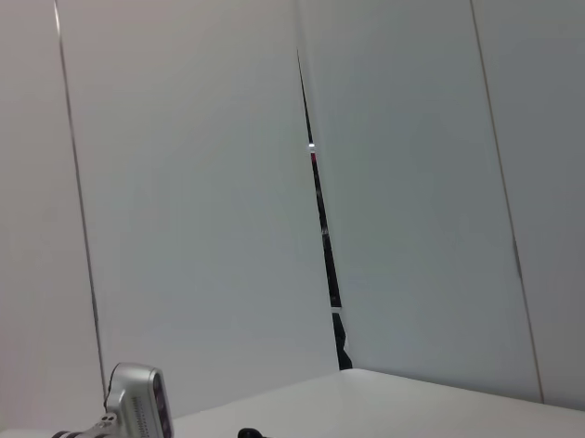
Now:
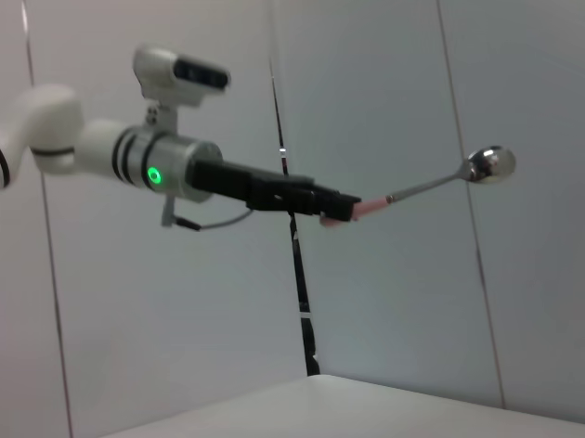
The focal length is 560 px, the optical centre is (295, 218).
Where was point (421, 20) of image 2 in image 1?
[451, 10]
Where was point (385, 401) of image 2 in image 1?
[420, 395]
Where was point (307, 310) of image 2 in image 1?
[338, 305]
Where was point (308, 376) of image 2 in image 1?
[341, 370]
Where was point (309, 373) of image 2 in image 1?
[341, 367]
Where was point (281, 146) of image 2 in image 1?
[310, 141]
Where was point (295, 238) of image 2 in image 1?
[325, 233]
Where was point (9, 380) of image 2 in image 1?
[49, 375]
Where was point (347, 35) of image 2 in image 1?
[376, 27]
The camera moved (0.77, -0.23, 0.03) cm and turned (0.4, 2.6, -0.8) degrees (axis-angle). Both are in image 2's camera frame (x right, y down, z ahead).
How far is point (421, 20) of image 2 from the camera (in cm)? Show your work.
Match in image 1: (451, 10)
Lens distortion: small
Corrected for the turn = (451, 10) rotated by (-0.4, -2.6, 0.8) degrees = (426, 19)
Shift in x = 426 - 421 = 5 px, too small to triangulate
Estimated depth ~ 76.7 cm
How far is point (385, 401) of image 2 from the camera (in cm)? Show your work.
Match in image 1: (420, 395)
Lens distortion: small
Corrected for the turn = (420, 395) rotated by (-0.4, -2.6, 0.8) degrees = (391, 399)
Shift in x = 391 - 385 = 6 px, too small to triangulate
Estimated depth ~ 79.9 cm
